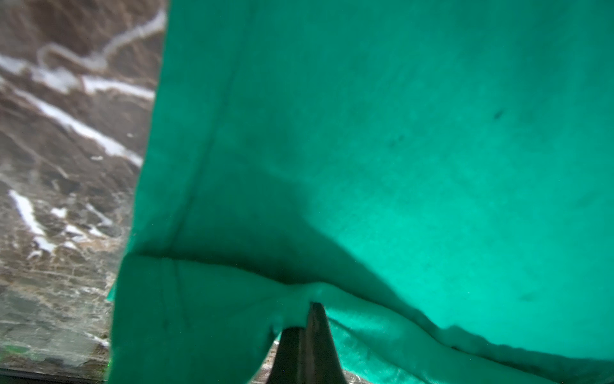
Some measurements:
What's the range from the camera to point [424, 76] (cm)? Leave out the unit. 6.9
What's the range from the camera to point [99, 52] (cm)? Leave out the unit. 6.5
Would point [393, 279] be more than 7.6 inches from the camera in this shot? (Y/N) N
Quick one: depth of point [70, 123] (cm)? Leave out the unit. 7.7
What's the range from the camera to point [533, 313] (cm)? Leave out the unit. 15.2
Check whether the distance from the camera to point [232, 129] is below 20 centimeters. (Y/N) Y
